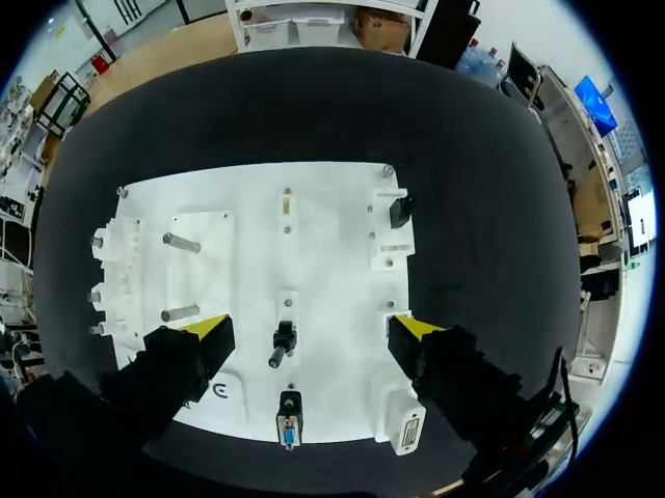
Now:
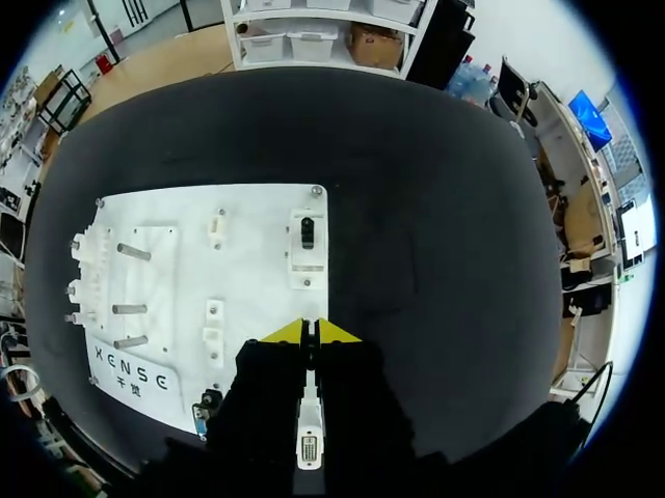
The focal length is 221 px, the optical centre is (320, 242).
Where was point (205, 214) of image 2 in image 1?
[266, 195]
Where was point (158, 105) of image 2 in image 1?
[181, 86]
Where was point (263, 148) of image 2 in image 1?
[320, 126]
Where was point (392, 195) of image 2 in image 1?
[449, 176]
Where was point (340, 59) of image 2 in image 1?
[348, 44]
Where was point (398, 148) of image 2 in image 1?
[446, 132]
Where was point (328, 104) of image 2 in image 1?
[375, 85]
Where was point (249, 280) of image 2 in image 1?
[328, 265]
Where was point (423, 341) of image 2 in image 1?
[482, 315]
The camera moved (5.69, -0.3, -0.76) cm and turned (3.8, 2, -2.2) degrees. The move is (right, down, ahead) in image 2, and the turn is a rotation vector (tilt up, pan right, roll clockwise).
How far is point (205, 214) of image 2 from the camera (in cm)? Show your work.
Same point in image 1: (266, 195)
Lens distortion: too large to triangulate
Depth by eye ≈ 18.2 cm
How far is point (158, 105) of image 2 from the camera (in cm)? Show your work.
Same point in image 1: (181, 86)
Lens distortion: too large to triangulate
Depth by eye ≈ 22.5 cm
